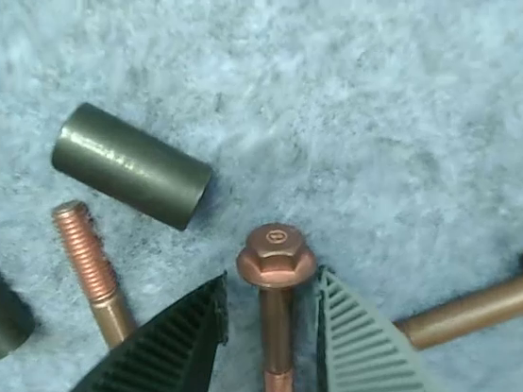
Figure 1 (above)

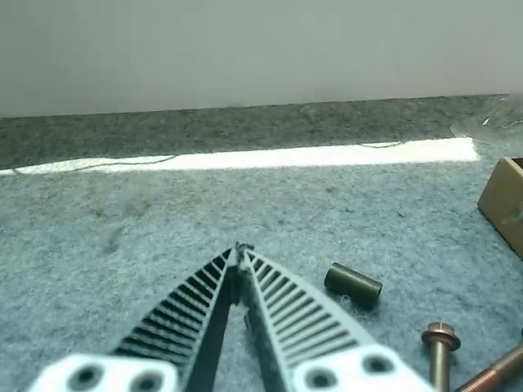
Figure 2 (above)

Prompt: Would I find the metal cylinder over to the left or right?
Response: right

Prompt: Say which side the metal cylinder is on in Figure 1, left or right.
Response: left

